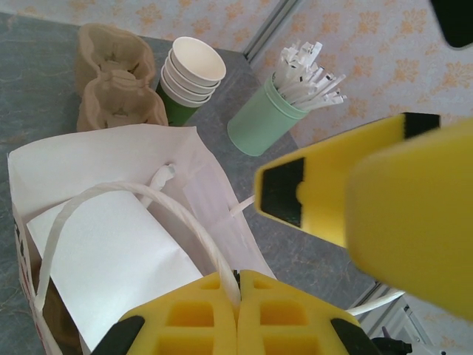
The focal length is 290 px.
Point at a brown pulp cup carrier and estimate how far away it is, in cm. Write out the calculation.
Location: (117, 100)
Edges: (82, 101), (159, 96)
Size in the image = √((159 − 82)² + (101 − 96)²) = 77 px
True size ≈ 10.4 cm
Distance = focal length × true size / size in the image = 290 × 10.4 / 77 = 39.2 cm
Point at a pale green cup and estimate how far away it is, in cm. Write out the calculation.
Location: (267, 116)
Edges: (245, 103), (279, 137)
Size in the image = √((279 − 245)² + (137 − 103)²) = 48 px
True size ≈ 9.6 cm
Distance = focal length × true size / size in the image = 290 × 9.6 / 48 = 58.0 cm
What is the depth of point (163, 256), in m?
0.203
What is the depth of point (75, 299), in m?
0.182
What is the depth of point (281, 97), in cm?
52.3
